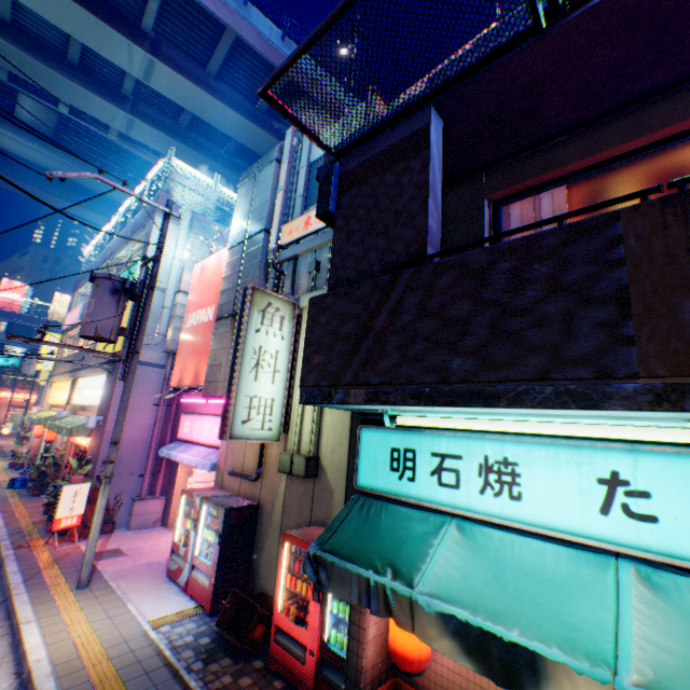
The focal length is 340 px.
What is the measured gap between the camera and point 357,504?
13.2 ft

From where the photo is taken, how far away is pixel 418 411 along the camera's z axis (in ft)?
10.4

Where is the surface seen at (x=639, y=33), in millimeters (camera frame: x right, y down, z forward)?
(2410, -2543, 2820)

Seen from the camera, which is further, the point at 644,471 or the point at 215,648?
the point at 215,648

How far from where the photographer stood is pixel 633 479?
255 centimetres

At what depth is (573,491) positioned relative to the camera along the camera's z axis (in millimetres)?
2773

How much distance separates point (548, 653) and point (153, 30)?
2863 cm

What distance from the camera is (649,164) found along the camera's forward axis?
141 inches

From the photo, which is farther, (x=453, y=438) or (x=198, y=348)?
(x=198, y=348)

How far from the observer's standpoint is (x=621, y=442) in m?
2.63

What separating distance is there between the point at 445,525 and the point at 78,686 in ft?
20.0

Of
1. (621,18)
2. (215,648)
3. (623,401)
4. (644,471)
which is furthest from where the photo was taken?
(215,648)

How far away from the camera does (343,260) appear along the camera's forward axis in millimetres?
3963

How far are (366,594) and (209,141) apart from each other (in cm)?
3144

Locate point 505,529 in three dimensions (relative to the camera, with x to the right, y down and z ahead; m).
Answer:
(1.42, 1.64, 3.07)

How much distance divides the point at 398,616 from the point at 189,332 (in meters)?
12.3

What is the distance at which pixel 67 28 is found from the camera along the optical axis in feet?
59.2

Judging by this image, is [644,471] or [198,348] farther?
[198,348]

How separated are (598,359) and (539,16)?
108 inches

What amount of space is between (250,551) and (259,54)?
81.5 feet

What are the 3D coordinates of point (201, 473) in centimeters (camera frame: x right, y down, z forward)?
(-560, 501, 1342)

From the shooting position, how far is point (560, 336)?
2182 mm

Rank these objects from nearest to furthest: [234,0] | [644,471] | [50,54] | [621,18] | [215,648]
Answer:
[644,471] < [621,18] < [215,648] < [234,0] < [50,54]
